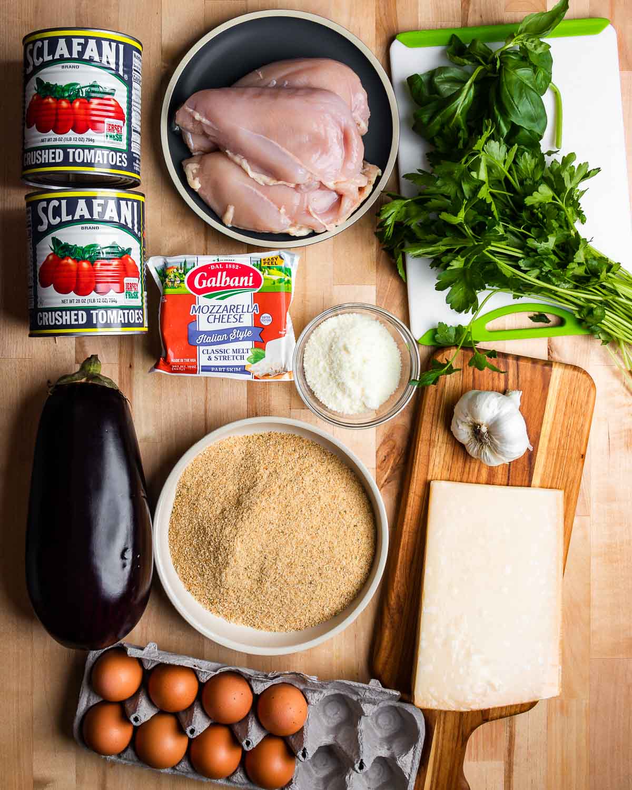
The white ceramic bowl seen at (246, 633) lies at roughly 76.3 cm from the camera.
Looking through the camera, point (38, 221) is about 68.1 cm away.
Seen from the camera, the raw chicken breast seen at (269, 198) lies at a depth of 74.2 cm.
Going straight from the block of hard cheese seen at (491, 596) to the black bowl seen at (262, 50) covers 51.5 cm.
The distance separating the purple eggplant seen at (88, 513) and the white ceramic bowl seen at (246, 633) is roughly 18.0 cm.
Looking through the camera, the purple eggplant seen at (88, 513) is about 69.5 cm away.
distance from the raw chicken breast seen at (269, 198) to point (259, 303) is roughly 9.0 cm
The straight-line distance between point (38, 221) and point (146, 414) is 19.7 cm.
